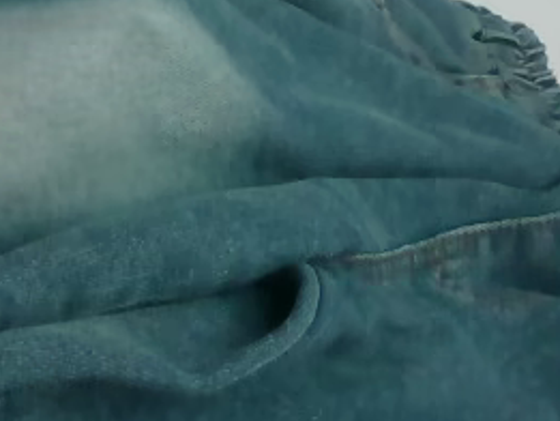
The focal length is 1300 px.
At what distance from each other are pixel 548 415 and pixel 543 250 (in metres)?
0.069

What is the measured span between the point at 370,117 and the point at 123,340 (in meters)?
0.187

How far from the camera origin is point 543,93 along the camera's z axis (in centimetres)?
58.0

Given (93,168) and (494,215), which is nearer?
(93,168)

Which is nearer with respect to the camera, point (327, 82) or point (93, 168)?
point (93, 168)

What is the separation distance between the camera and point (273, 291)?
0.347 meters

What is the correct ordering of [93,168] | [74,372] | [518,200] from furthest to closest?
[518,200], [93,168], [74,372]

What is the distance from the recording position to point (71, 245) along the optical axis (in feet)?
0.961

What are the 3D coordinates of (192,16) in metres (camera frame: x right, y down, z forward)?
(-0.027, -0.061, 0.407)

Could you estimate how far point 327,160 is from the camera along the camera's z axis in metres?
0.418

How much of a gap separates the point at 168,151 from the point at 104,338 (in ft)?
0.329

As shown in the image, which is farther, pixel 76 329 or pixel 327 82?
pixel 327 82

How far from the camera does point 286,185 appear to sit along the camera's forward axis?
376 mm

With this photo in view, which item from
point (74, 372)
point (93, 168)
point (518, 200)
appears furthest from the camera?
point (518, 200)

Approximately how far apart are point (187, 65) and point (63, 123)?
0.204 feet

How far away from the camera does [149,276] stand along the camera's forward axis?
309 millimetres

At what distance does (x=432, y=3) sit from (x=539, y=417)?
217 millimetres

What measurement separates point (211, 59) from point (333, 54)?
0.076 meters

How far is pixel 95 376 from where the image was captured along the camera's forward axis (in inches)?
10.43

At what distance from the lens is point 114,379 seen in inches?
10.63

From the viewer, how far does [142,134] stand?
0.360 metres

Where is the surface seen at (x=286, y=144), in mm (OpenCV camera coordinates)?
(2, -20, 407)

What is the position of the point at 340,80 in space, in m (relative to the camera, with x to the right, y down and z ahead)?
(0.021, -0.045, 0.457)
